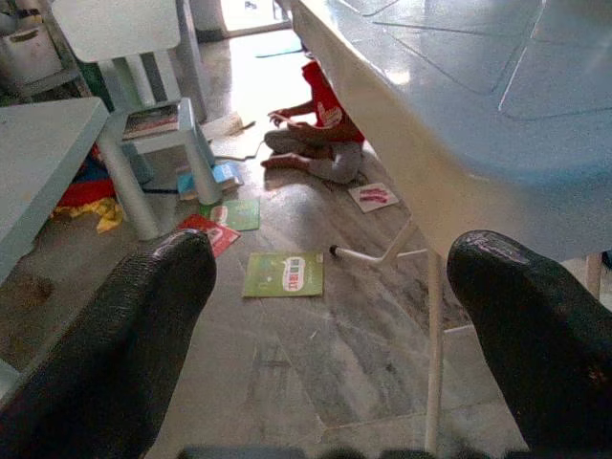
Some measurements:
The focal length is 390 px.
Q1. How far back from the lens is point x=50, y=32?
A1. Looks like 133.1 cm.

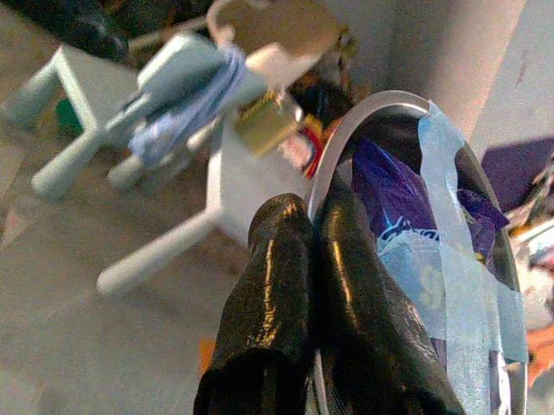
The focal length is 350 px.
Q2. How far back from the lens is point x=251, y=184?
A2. Looks like 90.7 cm.

